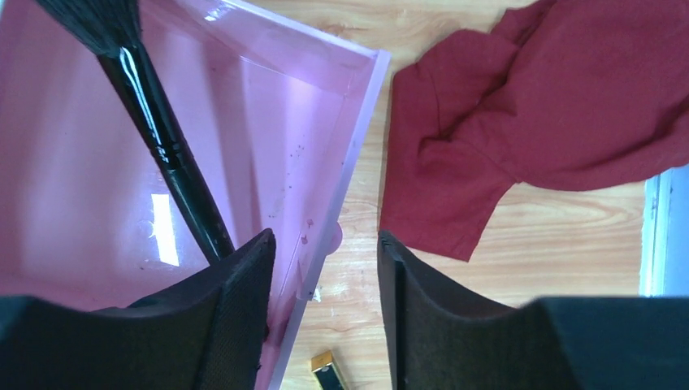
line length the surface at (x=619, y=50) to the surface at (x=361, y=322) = 38 cm
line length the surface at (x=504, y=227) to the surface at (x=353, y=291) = 18 cm
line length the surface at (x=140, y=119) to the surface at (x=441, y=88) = 29 cm
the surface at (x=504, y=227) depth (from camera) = 38 cm
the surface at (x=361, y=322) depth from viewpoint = 37 cm
